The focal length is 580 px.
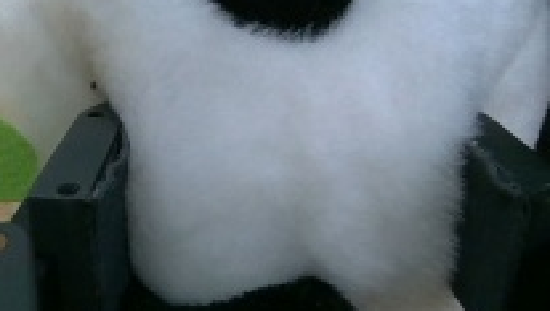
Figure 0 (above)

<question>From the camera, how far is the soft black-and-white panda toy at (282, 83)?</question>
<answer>Somewhere near 0.097 metres.</answer>
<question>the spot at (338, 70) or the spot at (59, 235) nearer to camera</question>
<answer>Closer: the spot at (59, 235)</answer>
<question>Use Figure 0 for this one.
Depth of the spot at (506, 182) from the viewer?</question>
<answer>Maybe 0.078 metres.</answer>
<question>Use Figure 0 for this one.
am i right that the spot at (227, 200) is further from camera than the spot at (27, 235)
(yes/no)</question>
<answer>Yes</answer>
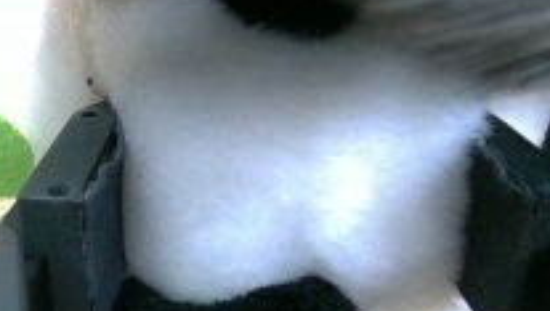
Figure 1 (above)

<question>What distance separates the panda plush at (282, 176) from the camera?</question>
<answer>Estimated at 0.098 metres.</answer>
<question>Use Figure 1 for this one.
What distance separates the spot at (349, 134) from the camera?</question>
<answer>About 0.096 metres.</answer>
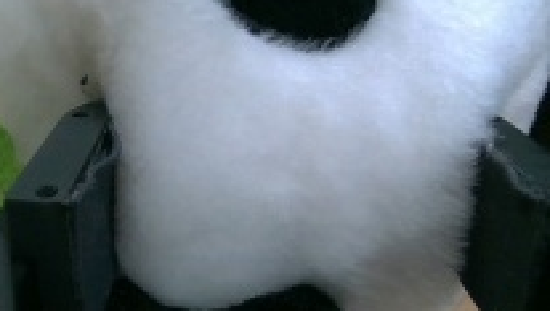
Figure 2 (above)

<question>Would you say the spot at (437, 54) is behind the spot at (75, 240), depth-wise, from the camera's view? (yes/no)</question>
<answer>Yes</answer>
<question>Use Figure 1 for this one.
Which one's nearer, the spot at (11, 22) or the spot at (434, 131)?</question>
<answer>The spot at (434, 131), it seems.</answer>
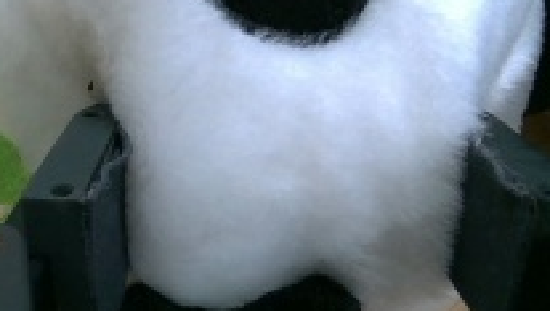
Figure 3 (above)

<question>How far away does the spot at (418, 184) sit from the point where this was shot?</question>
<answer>Estimated at 0.086 metres.</answer>
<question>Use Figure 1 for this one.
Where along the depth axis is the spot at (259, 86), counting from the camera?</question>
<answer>Its depth is about 0.095 metres.</answer>
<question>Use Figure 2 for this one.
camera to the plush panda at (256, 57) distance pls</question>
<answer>Depth: 0.091 metres.</answer>
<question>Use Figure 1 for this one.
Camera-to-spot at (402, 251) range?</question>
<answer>About 0.088 metres.</answer>
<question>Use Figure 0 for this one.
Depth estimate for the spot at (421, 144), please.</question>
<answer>0.087 metres from the camera.</answer>
